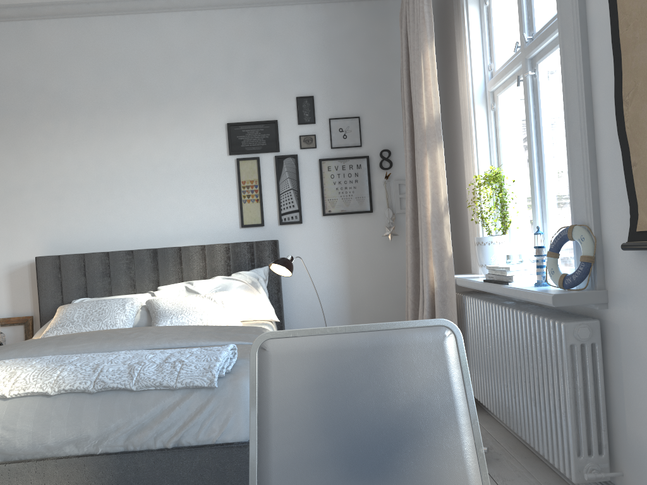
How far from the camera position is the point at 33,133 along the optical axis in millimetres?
4024

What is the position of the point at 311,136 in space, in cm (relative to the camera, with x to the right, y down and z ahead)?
(-9, -85, 408)

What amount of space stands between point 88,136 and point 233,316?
1815mm

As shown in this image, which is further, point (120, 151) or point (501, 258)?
point (120, 151)

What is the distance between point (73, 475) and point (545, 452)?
1682mm

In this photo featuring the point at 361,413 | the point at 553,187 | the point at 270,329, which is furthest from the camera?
the point at 270,329

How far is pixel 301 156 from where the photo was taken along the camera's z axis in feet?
13.4

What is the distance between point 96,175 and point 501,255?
2.87 metres

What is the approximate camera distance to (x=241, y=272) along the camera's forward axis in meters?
3.80

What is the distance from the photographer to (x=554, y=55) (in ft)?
7.79

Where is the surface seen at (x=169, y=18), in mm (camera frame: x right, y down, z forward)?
(-1117, -1694, 4051)

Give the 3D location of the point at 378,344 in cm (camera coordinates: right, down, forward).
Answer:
(11, 18, 110)

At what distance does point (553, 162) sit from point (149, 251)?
266cm

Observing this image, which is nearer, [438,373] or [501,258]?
[438,373]

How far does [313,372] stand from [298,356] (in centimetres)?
4

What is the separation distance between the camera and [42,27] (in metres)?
4.03

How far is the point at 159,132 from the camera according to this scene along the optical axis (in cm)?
405

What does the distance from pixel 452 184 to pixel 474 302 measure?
1.06 metres

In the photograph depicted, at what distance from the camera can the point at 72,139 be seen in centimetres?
403

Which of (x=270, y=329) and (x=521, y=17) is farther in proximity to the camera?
(x=270, y=329)

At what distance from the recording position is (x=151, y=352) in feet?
7.18

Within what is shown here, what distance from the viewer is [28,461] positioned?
6.14 ft

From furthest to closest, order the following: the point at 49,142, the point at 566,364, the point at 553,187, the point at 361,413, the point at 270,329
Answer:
the point at 49,142 → the point at 270,329 → the point at 553,187 → the point at 566,364 → the point at 361,413
